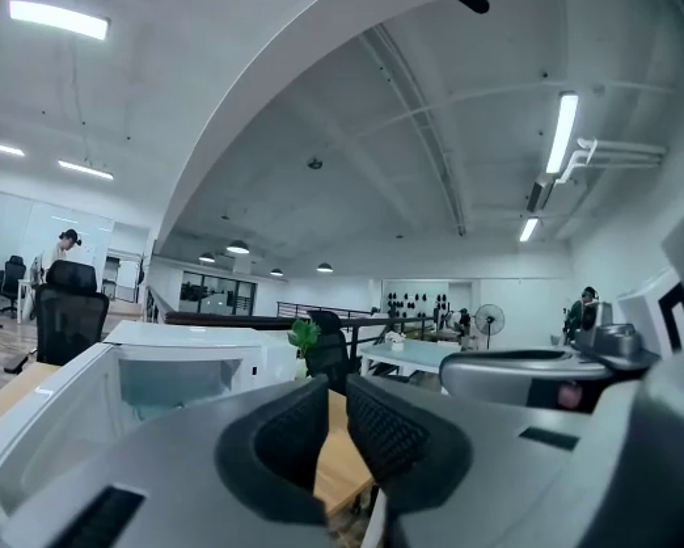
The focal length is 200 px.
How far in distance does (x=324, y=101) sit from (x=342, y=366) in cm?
247.4

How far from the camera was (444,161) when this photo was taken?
2.407 m

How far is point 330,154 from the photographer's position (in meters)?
2.395

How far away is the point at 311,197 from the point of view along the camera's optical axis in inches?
130.30

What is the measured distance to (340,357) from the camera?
134.4cm

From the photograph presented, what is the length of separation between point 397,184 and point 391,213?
82.5 cm

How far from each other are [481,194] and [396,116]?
7.652 ft

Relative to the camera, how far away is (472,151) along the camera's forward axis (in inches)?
87.36

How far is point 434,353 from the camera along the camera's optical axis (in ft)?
5.537

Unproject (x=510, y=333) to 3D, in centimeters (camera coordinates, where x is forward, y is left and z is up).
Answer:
(378.4, -397.6, -138.1)

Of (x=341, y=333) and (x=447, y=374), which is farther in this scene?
(x=341, y=333)

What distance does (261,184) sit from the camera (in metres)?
2.909

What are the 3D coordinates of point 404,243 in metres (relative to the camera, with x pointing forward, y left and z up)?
(4.779, -1.542, 0.765)

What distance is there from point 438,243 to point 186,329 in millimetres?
5148

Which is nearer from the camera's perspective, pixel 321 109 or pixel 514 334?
pixel 321 109

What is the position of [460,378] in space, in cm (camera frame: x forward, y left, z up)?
(12.2, -8.6, -7.5)

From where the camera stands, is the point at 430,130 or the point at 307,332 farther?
the point at 430,130

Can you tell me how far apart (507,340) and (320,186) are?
523.0 centimetres

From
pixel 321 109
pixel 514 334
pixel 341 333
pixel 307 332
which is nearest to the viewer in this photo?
pixel 307 332

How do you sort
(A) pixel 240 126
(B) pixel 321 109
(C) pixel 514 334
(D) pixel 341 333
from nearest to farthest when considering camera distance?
1. (A) pixel 240 126
2. (D) pixel 341 333
3. (B) pixel 321 109
4. (C) pixel 514 334

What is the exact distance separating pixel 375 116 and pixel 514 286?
15.360ft

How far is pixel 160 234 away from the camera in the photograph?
301.2 centimetres

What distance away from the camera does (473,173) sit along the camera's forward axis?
263.2 cm
